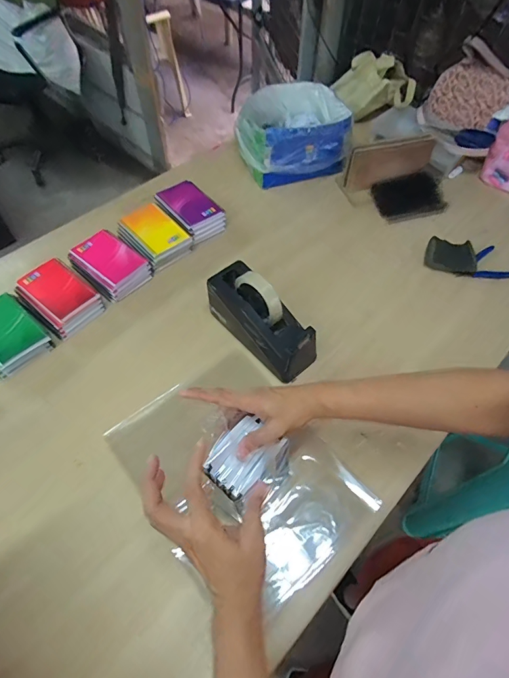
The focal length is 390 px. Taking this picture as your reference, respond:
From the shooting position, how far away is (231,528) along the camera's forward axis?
352mm

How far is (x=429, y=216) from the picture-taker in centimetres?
93.7

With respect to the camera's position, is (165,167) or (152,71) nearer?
(152,71)

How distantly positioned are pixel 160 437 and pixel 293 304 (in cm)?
36.5

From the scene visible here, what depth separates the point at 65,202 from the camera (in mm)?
2479

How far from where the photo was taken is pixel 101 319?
74.8cm

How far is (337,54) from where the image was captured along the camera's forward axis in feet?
4.121

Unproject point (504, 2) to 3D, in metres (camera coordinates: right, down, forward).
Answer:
(0.581, -0.784, 0.915)

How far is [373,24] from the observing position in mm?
1175

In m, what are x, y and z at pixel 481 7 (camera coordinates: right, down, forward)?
(0.558, -0.817, 0.969)

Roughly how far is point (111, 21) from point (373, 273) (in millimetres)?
2258

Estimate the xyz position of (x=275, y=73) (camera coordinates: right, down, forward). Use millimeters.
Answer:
(98, -1266, 1872)

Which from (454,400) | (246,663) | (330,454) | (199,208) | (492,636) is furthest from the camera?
(199,208)

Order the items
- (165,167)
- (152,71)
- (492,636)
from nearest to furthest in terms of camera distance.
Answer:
(492,636) < (152,71) < (165,167)

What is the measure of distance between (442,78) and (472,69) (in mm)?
71

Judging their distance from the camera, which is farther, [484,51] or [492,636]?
[484,51]

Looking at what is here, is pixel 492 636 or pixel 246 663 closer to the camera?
pixel 492 636

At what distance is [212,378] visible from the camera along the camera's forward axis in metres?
0.698

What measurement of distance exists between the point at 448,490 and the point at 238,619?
126.8cm

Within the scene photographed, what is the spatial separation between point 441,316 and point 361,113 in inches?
27.57

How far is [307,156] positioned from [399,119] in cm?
34.8

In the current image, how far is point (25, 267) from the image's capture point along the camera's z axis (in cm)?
78.8

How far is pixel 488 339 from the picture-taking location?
29.55 inches
